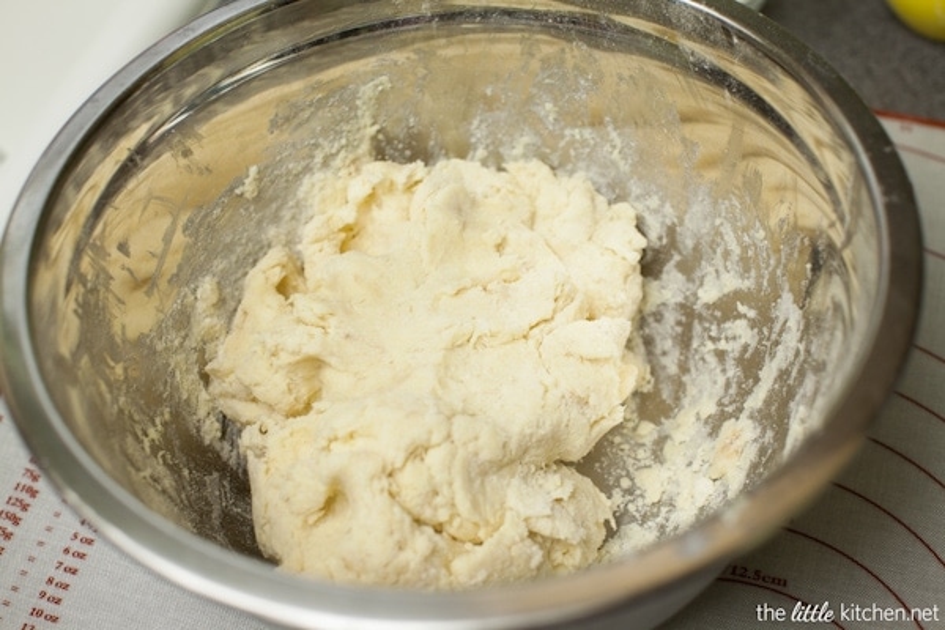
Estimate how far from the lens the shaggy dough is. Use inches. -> 16.7 inches
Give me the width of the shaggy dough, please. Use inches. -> 5.7 inches
